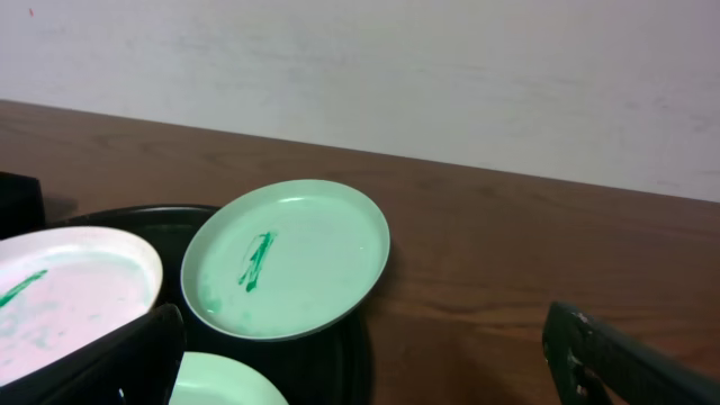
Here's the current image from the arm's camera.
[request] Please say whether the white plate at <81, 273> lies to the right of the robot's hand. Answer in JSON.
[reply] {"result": false}
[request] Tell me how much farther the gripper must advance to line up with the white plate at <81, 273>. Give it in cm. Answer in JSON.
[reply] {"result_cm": 19.5}
